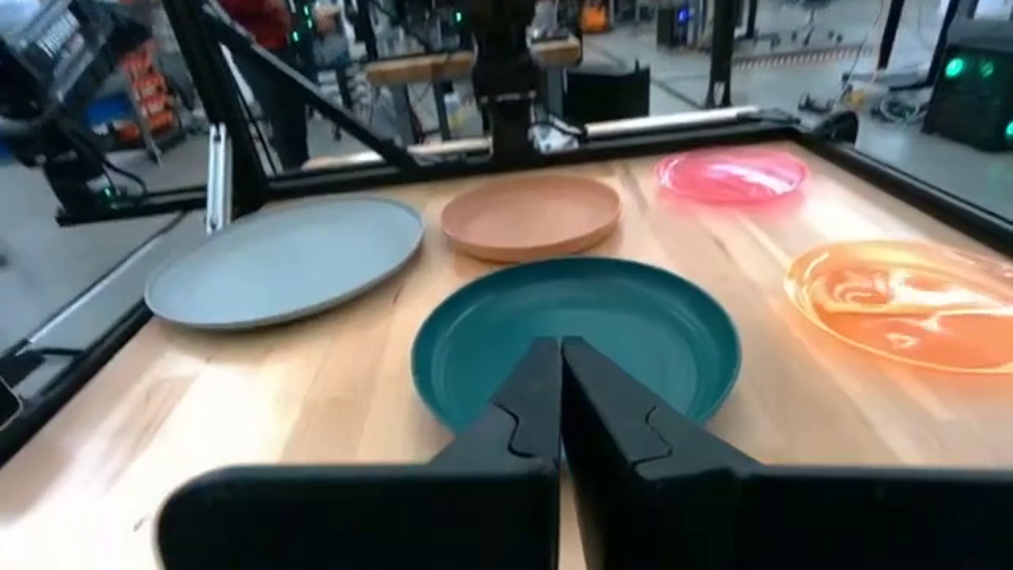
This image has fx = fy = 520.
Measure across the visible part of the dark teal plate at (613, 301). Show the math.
Real size ≈ 20.4 cm
Edge pixels: (413, 347), (737, 334)
Apparent size = √((737 - 413)² + (347 - 334)²) = 324 px
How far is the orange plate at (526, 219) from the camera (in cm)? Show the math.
Real size ≈ 18.0 cm
Edge pixels: (444, 229), (620, 207)
Apparent size = √((620 - 444)² + (229 - 207)²) = 177 px
Depth = focal length · real size / apparent size = 520 · 18.0 / 177 = 52.9 cm
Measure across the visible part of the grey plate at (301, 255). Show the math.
Real size ≈ 25.8 cm
Edge pixels: (145, 298), (423, 229)
Apparent size = √((423 - 145)² + (298 - 229)²) = 286 px
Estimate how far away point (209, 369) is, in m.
0.382
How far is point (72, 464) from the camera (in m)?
0.312
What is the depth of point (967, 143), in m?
2.637
